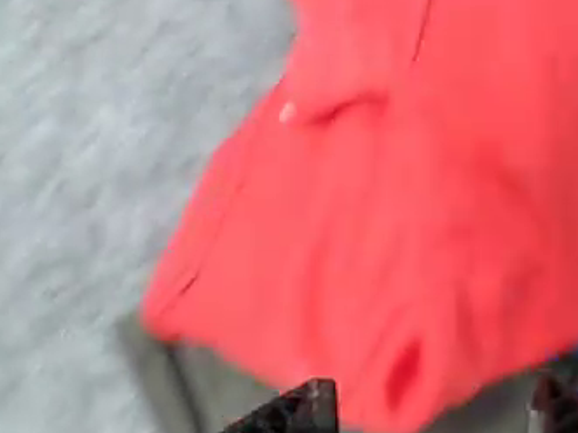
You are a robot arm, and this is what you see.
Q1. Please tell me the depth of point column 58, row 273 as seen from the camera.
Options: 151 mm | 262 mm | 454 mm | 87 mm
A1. 262 mm

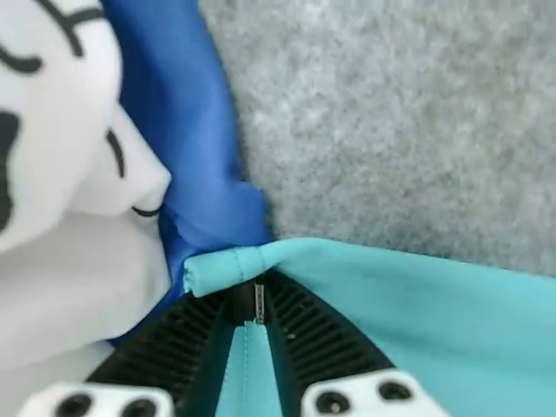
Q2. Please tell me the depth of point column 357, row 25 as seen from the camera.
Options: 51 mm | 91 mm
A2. 91 mm

